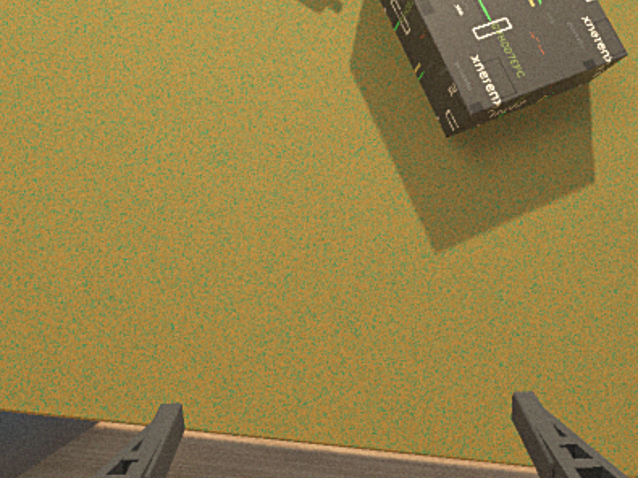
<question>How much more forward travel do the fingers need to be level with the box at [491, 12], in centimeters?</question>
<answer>35.6</answer>
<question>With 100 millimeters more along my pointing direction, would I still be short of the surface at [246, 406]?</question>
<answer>Yes</answer>
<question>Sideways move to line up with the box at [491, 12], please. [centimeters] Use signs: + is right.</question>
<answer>13.2</answer>
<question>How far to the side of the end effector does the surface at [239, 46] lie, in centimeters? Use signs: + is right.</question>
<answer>-8.9</answer>
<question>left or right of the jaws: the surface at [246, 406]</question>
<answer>left</answer>
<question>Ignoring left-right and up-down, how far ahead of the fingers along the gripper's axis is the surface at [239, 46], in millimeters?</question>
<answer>372</answer>
